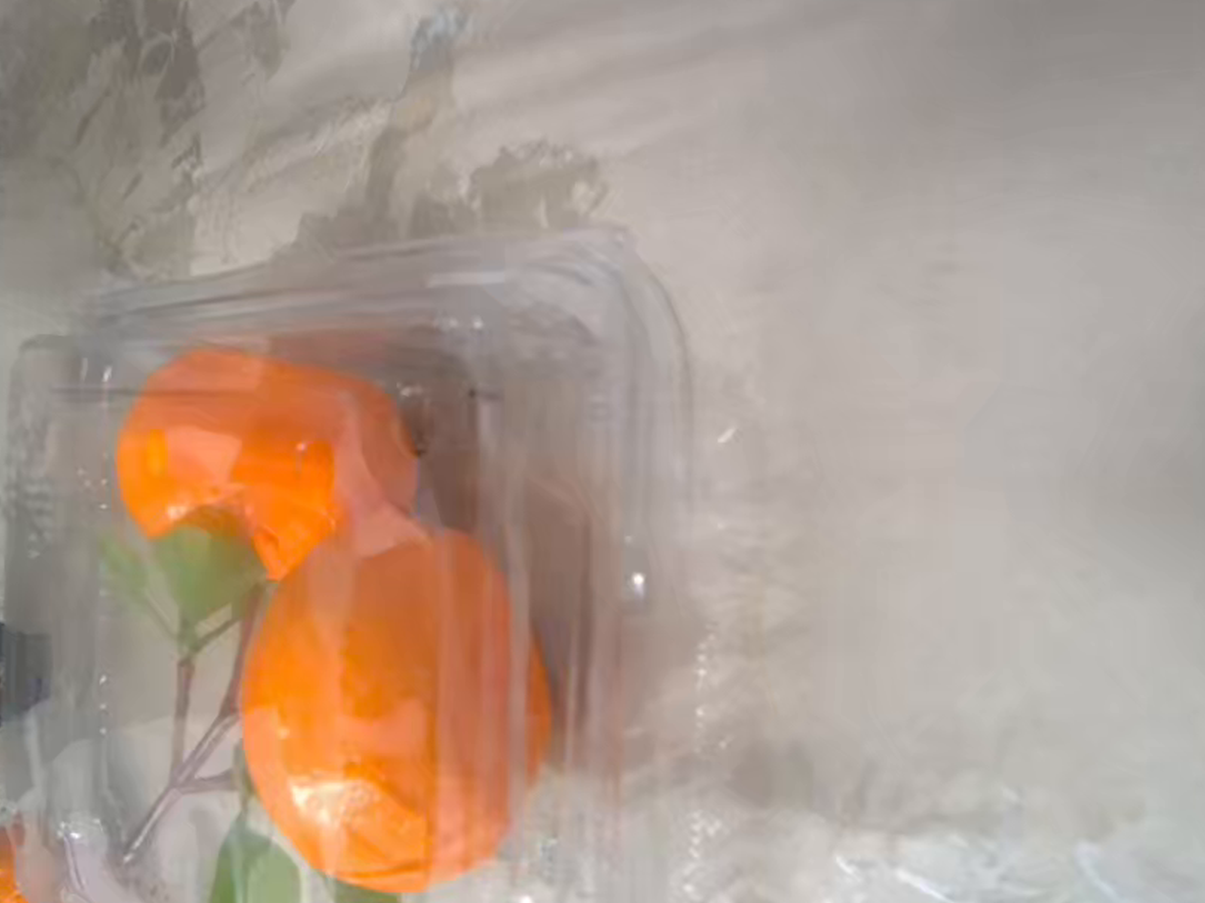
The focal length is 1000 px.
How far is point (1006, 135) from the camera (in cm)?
14.8
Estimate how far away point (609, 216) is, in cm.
20.0
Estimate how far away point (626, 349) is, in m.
0.198
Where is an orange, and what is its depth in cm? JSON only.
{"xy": [395, 740], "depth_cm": 18.4}
